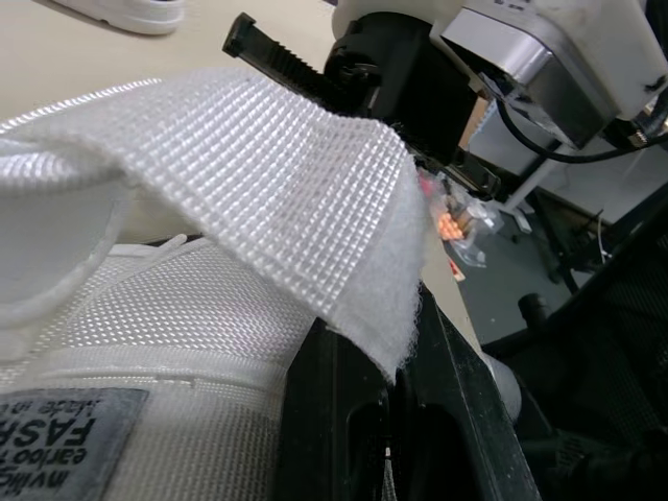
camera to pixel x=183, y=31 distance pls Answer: Around 29 centimeters
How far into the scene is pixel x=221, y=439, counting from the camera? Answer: Around 7 centimeters
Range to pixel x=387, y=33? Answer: Around 13 centimeters
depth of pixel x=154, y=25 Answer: Around 27 centimeters
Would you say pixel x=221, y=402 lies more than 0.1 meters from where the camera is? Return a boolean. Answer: False
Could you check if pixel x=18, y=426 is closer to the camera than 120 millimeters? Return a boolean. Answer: True
